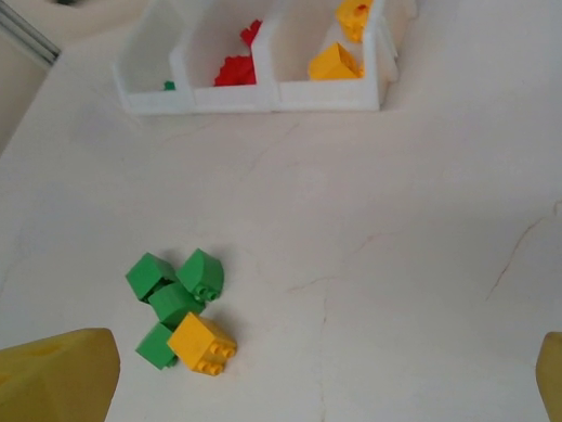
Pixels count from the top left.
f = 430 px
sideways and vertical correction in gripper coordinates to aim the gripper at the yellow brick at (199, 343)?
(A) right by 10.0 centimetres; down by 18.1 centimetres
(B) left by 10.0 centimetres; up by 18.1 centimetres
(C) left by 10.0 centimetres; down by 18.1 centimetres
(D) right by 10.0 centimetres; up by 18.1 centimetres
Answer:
C
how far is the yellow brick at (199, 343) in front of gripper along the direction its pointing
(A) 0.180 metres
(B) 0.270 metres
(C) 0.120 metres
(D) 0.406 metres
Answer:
A
